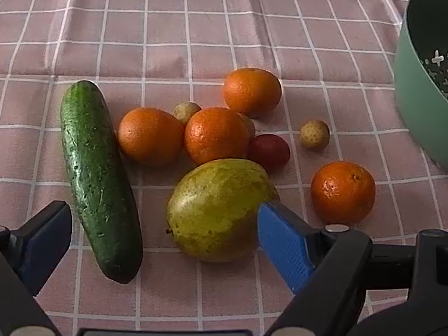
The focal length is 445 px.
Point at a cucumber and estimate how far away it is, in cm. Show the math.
Pixel: (100, 185)
Endpoints: (71, 191), (127, 175)
Size in pixels = √((127 − 71)² + (191 − 175)²) = 58 px
True size ≈ 3.7 cm
Distance from the camera = focal length × true size ÷ size in pixels = 445 × 3.7 ÷ 58 = 28.4 cm
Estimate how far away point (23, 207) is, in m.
0.292
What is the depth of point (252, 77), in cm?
32.2
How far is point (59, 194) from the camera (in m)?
0.300
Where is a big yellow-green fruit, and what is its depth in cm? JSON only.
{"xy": [220, 209], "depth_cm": 23.8}
